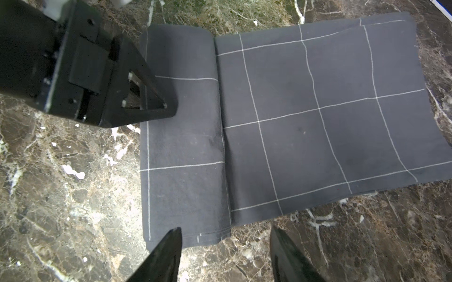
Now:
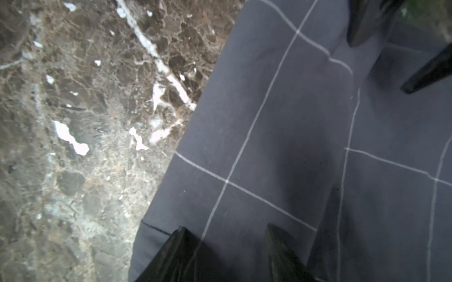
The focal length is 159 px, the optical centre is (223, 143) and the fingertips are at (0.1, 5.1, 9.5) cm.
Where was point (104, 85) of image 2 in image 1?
[84, 136]
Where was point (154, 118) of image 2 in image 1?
[116, 144]
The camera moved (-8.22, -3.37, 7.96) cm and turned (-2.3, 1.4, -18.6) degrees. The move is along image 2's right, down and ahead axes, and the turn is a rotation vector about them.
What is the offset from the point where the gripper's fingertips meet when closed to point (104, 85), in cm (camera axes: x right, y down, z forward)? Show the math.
Same point in image 1: (84, 136)
Lens distortion: small, but non-square pixels can throw off triangulation
Depth ≈ 11.8 cm
Right of the camera ≈ -8.9 cm
Down from the camera ≈ -4.1 cm
From the fingertips = (right, down, depth) - fingertips = (-8.9, -4.1, 11.8) - (0.1, 5.1, 9.5) = (-9.0, -9.2, 2.3) cm
Would closing now pinch that exact spot? no
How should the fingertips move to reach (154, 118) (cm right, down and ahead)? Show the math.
Same point in image 1: (116, 144)
Lens distortion: small
Without the rotation = (116, 144) rotated by (2.3, -1.4, 18.6) degrees = (116, 102)
Parallax in x = 116 - 154 = -38 px
Pixels from centre = 116 - 223 = -107 px
Depth = (focal length * move right - pixels from centre * move ahead) / parallax = (159 * (-8.22) - (-107) * 7.96) / (-38) = (-1306.98 - (-851.72)) / (-38) = -455.26 / (-38) = 12.0 cm
Right of the camera = (x - centre x) * depth / focal length = (154 - 223) * 12.0 / 159 = -5.2 cm
Down from the camera = (y - centre y) * depth / focal length = (118 - 143) * 12.0 / 159 = -1.9 cm
From the fingertips = (right, down, depth) - fingertips = (-5.2, -1.9, 12.0) - (0.1, 5.1, 9.5) = (-5.3, -7.0, 2.5) cm
Would closing now pinch that exact spot? no
